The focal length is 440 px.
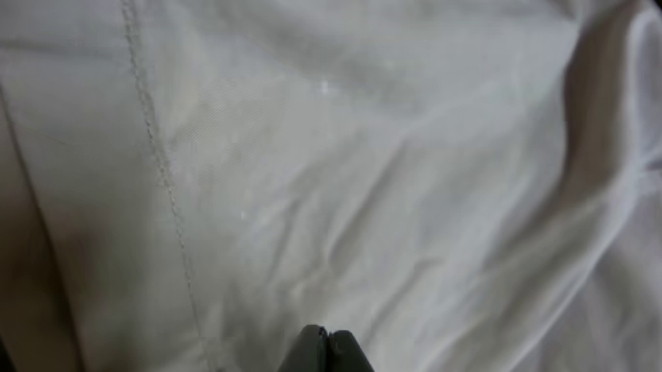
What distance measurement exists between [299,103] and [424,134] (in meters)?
0.05

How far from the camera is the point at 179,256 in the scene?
10.8 centimetres

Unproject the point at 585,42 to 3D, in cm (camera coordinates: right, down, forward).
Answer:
(12.4, -7.0, 21.4)

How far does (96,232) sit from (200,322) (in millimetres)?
34

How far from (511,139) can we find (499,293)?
2.42 inches

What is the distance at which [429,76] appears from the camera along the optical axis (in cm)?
14.8

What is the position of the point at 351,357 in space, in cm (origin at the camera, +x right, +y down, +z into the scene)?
(0.4, 3.0, 7.6)

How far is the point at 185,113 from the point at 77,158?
1.03 inches

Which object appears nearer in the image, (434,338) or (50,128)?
(50,128)

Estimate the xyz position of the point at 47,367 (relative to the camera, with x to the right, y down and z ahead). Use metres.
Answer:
(-0.063, 0.041, 0.096)

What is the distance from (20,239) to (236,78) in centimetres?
6.2

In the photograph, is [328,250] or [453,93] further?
[453,93]

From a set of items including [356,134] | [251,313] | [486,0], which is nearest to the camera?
[251,313]

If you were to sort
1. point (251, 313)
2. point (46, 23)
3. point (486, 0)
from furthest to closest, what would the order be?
point (486, 0)
point (251, 313)
point (46, 23)

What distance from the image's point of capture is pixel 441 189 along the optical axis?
0.15 m

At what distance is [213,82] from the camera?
112 mm

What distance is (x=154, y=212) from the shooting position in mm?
105

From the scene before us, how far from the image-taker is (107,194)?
0.325 feet

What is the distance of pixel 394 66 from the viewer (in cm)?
13.9

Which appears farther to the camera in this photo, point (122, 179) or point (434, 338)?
point (434, 338)

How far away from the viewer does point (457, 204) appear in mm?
158

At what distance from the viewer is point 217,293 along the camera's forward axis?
0.370ft
